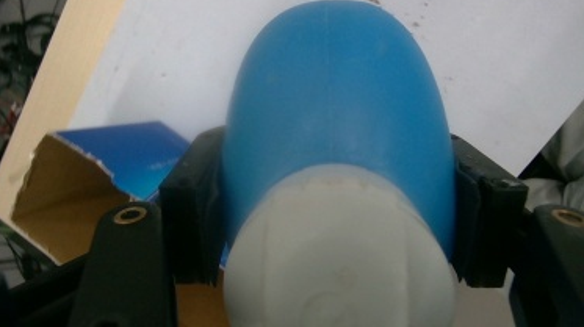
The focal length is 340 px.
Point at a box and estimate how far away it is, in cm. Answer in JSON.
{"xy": [99, 155], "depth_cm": 29.4}
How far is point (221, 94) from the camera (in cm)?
41.8
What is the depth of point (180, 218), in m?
0.074
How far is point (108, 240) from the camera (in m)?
0.064
